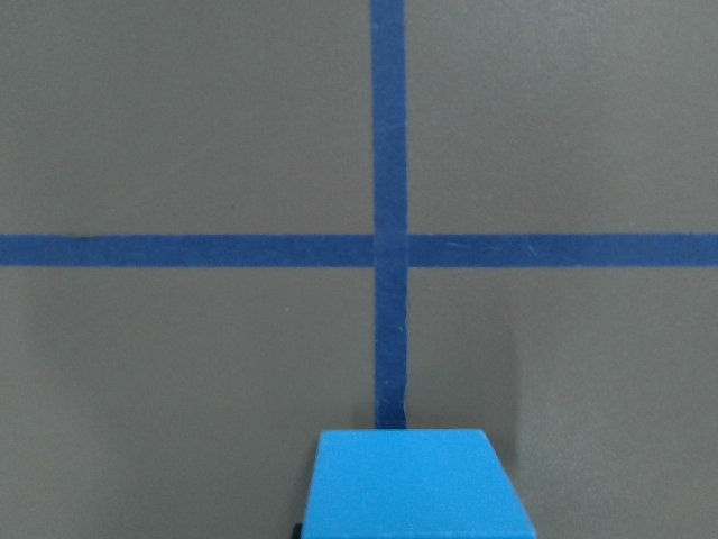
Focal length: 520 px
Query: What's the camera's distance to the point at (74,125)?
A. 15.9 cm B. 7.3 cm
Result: A. 15.9 cm
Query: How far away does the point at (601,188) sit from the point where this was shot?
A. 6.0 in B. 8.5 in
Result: A. 6.0 in
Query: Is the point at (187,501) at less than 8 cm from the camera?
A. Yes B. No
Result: B. No
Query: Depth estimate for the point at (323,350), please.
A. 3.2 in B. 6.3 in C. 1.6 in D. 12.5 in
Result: B. 6.3 in
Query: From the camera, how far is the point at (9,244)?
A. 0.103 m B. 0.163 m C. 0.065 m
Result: B. 0.163 m
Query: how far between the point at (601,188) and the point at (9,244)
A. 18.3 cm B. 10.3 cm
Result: A. 18.3 cm
